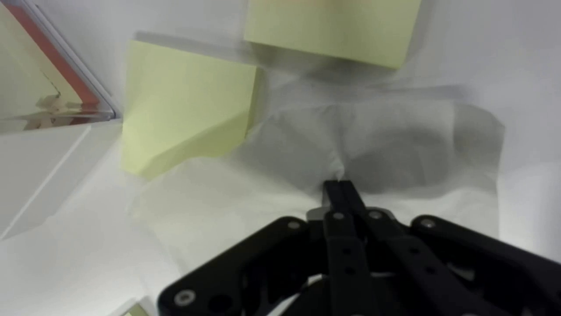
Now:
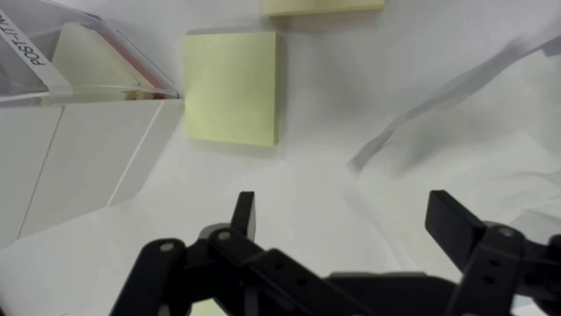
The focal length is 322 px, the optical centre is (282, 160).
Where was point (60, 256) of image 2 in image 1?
out of view
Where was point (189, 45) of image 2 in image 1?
[138, 54]
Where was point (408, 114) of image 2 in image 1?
[400, 195]
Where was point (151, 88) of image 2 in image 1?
[76, 104]
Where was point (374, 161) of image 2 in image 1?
hidden
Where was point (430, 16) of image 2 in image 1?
[448, 91]
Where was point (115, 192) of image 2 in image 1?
[11, 224]
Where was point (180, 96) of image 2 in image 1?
[118, 116]
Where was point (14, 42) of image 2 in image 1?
out of view
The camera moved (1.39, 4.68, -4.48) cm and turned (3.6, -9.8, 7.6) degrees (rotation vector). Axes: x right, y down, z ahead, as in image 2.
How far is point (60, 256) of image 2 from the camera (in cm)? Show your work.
Same point in image 1: out of view, so can't triangulate
Estimated depth ~ 38.6 cm
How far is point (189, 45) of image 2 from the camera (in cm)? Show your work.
Same point in image 1: (138, 54)
Lens distortion: small
Without the rotation = (138, 54) rotated by (-3.6, 9.8, -7.6) degrees = (191, 96)
Disparity in y = 96 - 45 = 51 px
Pixels from centre = 96 - 160 = -64 px
Depth = (focal length * move down - pixels from centre * move ahead) / disparity = (322 * 4.68 - (-64) * (-4.48)) / 51 = (1506.96 - 286.72) / 51 = 1220.24 / 51 = 23.9 cm
